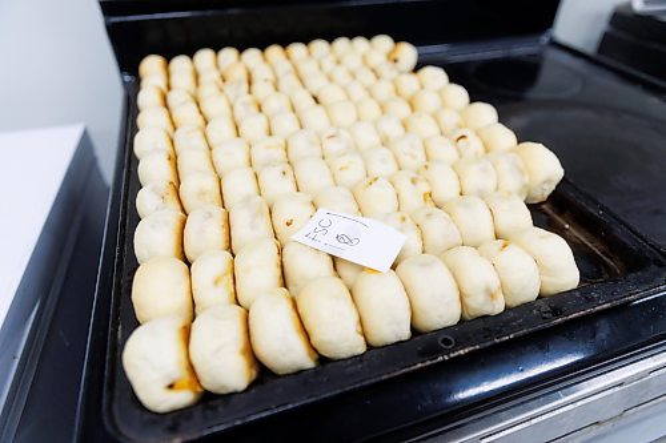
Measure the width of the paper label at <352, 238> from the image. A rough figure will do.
0.03 meters
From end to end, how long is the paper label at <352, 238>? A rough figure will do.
0.06 meters
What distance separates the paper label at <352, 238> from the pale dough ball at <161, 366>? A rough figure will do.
0.14 meters
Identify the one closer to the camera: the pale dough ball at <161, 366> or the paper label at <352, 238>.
the pale dough ball
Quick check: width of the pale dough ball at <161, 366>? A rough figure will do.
0.03 meters
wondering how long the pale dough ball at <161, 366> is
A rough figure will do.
0.05 meters
